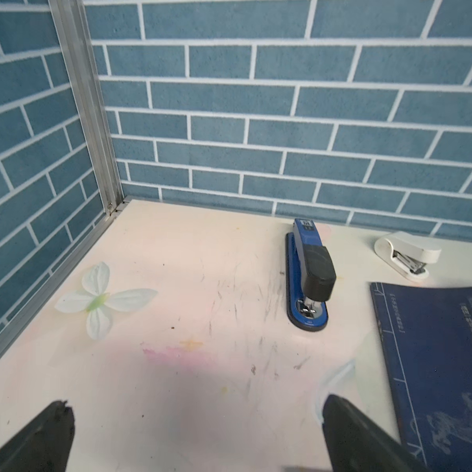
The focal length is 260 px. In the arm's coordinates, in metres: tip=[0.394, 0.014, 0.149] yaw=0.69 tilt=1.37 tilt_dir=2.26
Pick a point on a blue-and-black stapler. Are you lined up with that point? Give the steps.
Blue-and-black stapler: pixel (310, 277)
Where the gripper would land if lowered straight down: below the image
Offset right in the image ~ 0.111 m
Offset up in the image ~ 0.142 m
Image right, in the arm's axes = (cos(yaw), sin(yaw)) = (cos(0.69), sin(0.69)) = (0.771, 0.637)
Image up, in the arm's axes = (-sin(yaw), cos(yaw)) = (-0.637, 0.771)
Move = offset right * image right + offset up * image up = 0.111 * (0.771, 0.637) + 0.142 * (-0.637, 0.771) = (-0.005, 0.180) m
Goal = tip + move = (0.394, 0.014) + (-0.005, 0.180) = (0.389, 0.194) m
Distance to move = sqrt((-0.005)**2 + 0.180**2) = 0.180 m
Lined up (within 0.02 m)? 0.180 >= 0.02, so no
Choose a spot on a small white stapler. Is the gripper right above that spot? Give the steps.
Small white stapler: pixel (408, 253)
Where the gripper would land if lowered straight down: below the image
Offset right in the image ~ 0.255 m
Offset up in the image ~ 0.203 m
Image right, in the arm's axes = (cos(yaw), sin(yaw)) = (cos(0.69), sin(0.69)) = (0.771, 0.637)
Image up, in the arm's axes = (-sin(yaw), cos(yaw)) = (-0.637, 0.771)
Move = offset right * image right + offset up * image up = 0.255 * (0.771, 0.637) + 0.203 * (-0.637, 0.771) = (0.067, 0.319) m
Goal = tip + move = (0.394, 0.014) + (0.067, 0.319) = (0.461, 0.333) m
Distance to move = sqrt(0.067**2 + 0.319**2) = 0.326 m
Lined up (within 0.02 m)? 0.326 >= 0.02, so no
